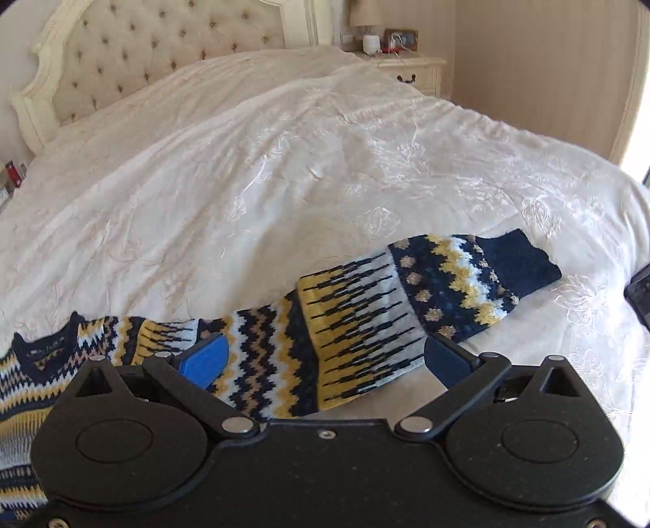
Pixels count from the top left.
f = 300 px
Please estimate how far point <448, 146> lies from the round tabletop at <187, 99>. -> I can't answer that: there isn't a round tabletop in the photo.
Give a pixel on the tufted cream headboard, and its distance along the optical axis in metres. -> <163, 53>, 1.039 m
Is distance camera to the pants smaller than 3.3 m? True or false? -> I can't spot any pants.
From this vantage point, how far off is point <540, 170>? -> Judging by eye, point <540, 170> is 0.354 m from the camera.
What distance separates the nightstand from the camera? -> The range from the camera to the nightstand is 1.315 m.
